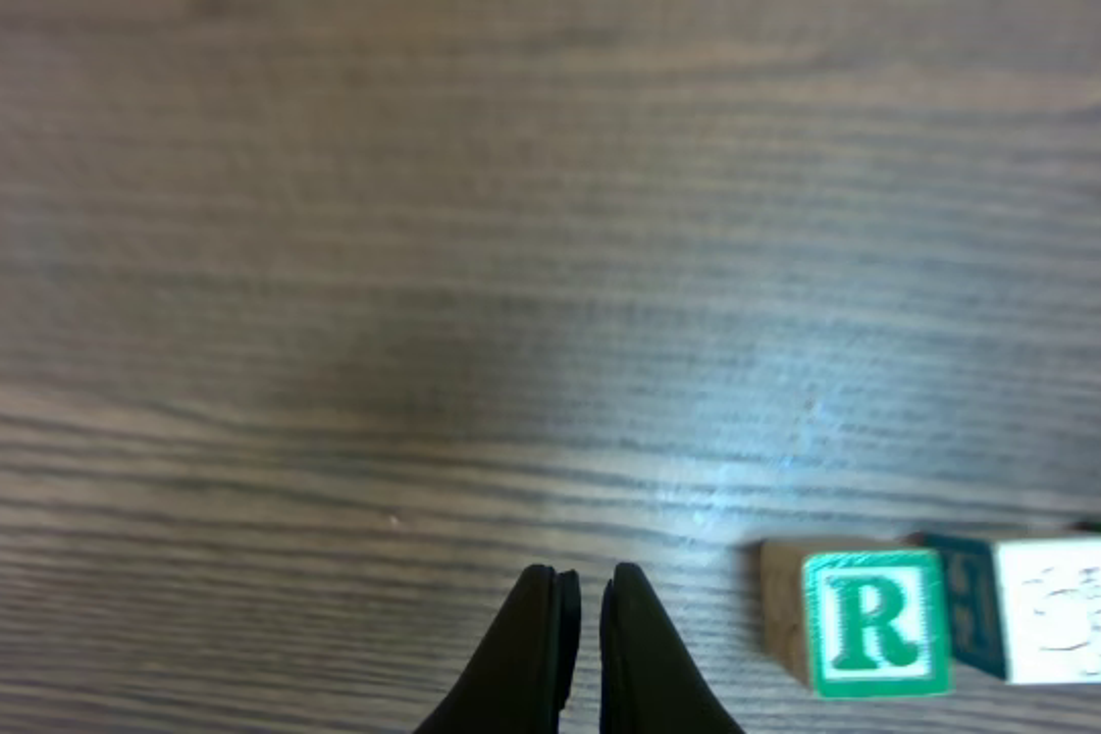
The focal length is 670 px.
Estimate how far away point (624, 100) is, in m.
0.191
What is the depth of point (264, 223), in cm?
18.4
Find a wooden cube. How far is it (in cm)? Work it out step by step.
Position in the image: (857, 633)
Edge pixels: (765, 617), (942, 617)
Size in pixels = 942 - 765 = 177 px
Physical size ≈ 3.9 cm
Distance from the camera = focal length × physical size / size in pixels = 670 × 3.9 / 177 = 14.8 cm
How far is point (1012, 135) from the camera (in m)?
0.190
